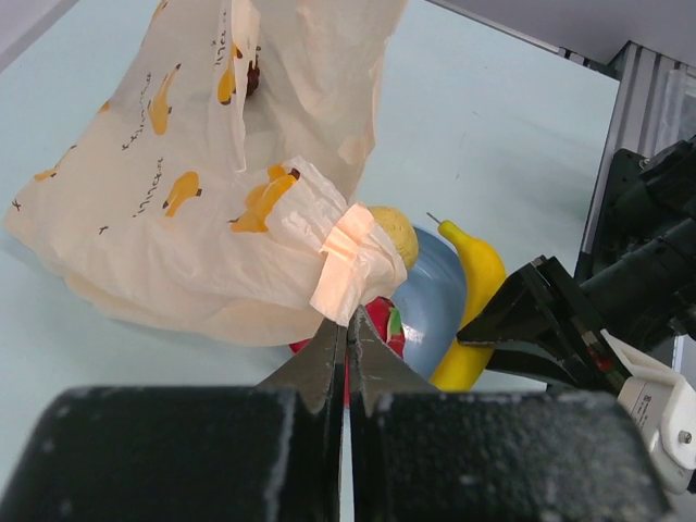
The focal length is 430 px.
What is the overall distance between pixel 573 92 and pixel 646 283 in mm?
425

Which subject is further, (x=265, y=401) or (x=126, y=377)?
(x=126, y=377)

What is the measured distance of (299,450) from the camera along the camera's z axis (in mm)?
40

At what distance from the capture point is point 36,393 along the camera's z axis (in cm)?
37.1

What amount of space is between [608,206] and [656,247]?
27.0 cm

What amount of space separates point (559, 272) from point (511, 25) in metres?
0.545

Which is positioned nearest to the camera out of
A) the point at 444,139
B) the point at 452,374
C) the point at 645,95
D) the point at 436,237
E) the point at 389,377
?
the point at 389,377

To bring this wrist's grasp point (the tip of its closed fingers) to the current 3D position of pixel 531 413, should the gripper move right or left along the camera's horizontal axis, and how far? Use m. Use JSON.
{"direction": "right", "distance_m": 0.016}

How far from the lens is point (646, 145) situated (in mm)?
561

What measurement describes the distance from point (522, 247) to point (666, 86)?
0.370m

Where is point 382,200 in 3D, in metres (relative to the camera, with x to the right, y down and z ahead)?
(0.035, -0.072, 0.484)

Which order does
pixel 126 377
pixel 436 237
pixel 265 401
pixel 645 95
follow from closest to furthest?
pixel 265 401
pixel 126 377
pixel 436 237
pixel 645 95

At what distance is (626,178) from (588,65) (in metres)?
0.229

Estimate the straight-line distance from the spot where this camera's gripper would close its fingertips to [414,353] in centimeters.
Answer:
28.5

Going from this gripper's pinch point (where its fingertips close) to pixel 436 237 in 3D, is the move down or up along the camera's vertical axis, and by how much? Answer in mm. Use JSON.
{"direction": "up", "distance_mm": 46}

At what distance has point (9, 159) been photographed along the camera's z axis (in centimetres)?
45.1

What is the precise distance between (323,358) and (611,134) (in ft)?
2.015

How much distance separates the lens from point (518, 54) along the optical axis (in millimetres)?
598

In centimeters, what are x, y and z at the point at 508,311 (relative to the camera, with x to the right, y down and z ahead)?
(11.8, 3.6, 32.0)

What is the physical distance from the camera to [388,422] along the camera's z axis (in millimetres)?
35

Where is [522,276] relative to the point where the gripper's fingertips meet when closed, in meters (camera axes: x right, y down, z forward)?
(0.128, -0.008, 0.165)

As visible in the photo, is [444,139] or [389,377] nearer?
[389,377]

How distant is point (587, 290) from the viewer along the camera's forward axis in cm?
28.3

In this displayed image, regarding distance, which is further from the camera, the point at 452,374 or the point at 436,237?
the point at 436,237

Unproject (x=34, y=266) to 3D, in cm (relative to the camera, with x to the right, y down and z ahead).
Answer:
(-31.0, 0.3, 41.1)

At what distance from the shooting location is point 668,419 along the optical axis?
0.648 feet

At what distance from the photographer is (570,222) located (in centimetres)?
50.4
